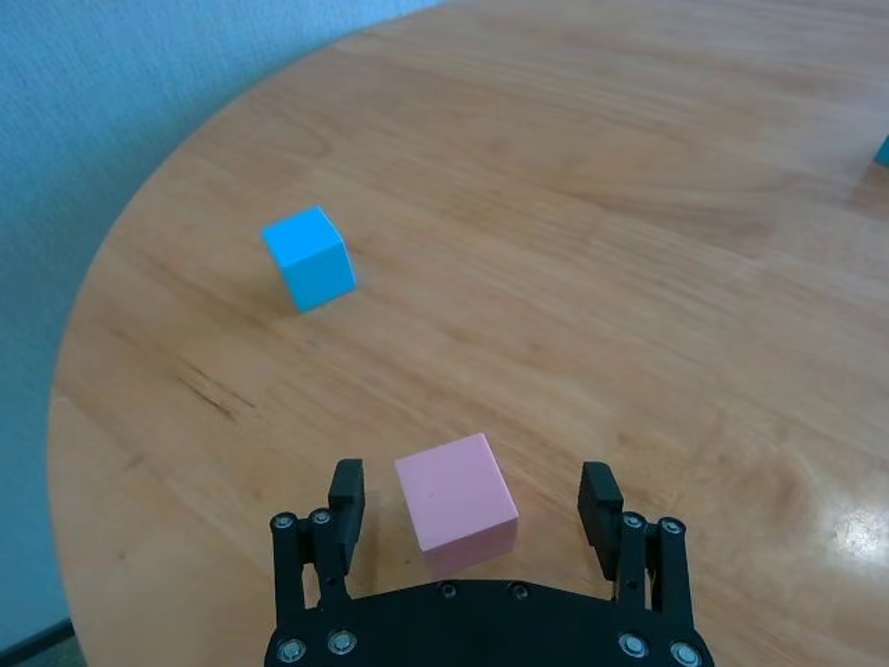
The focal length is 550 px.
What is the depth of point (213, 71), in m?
0.415
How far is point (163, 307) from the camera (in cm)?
26.6
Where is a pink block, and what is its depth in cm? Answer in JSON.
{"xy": [464, 514], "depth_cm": 15.9}
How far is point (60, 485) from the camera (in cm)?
21.0
